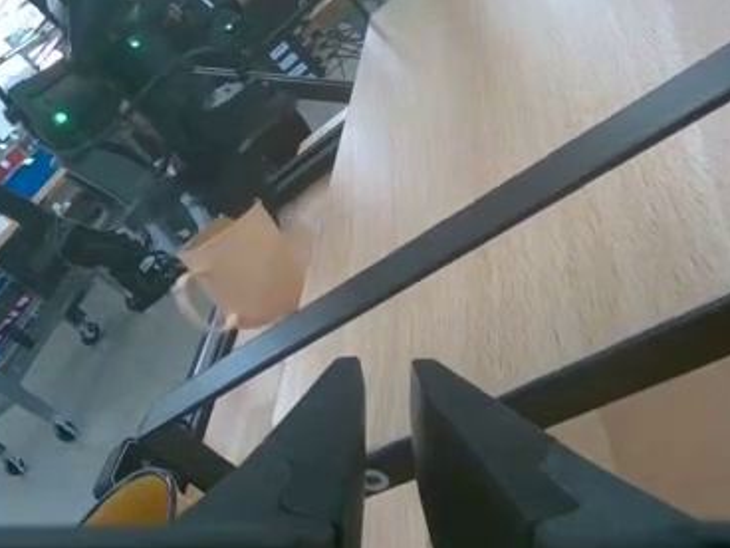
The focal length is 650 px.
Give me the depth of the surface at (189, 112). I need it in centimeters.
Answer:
Around 55.6 cm.
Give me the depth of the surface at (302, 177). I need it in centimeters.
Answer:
Around 85.8 cm.
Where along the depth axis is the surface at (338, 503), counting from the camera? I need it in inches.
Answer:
Around 2.4 in.
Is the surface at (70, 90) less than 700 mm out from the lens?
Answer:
Yep.
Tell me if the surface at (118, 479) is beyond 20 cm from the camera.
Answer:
Yep.
